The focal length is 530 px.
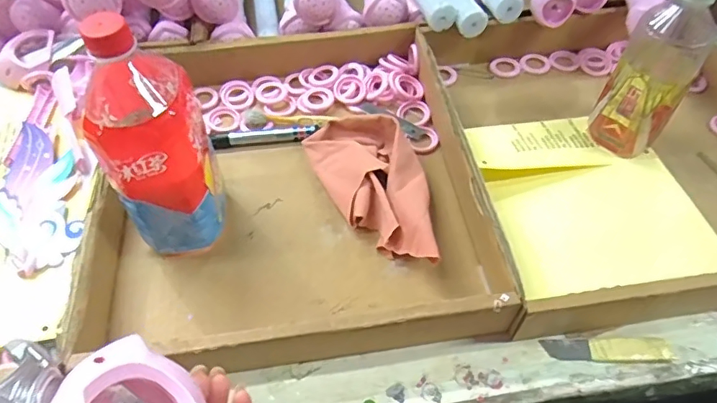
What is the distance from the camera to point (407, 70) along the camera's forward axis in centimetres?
62.0

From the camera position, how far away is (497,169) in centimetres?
52.6

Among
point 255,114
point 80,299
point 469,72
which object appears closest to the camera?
point 80,299

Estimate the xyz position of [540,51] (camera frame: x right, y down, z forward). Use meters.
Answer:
(0.233, -0.192, 0.673)

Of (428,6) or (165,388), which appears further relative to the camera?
(428,6)

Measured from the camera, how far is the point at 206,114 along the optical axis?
60.4 cm

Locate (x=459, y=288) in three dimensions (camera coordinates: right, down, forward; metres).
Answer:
(0.090, 0.077, 0.467)

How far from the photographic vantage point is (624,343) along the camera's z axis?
1.443ft

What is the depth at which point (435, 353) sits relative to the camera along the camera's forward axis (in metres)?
0.44

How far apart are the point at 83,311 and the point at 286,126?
0.28m

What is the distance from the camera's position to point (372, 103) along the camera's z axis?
0.61 metres

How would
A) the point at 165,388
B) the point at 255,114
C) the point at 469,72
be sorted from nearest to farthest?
1. the point at 165,388
2. the point at 255,114
3. the point at 469,72

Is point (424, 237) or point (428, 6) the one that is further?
point (428, 6)

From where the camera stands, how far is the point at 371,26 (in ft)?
2.10

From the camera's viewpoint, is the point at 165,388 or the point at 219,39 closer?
the point at 165,388

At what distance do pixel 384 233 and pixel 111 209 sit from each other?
0.822 feet

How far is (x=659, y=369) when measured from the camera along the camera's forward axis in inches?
16.91

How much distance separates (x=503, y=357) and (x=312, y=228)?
209mm

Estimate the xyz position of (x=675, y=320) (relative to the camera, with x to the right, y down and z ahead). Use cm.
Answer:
(27.7, 10.4, 45.8)

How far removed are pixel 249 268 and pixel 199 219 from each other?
0.07m

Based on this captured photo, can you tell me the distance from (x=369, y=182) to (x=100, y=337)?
0.27 m

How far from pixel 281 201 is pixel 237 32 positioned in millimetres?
236

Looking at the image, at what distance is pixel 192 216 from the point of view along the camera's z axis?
0.45m
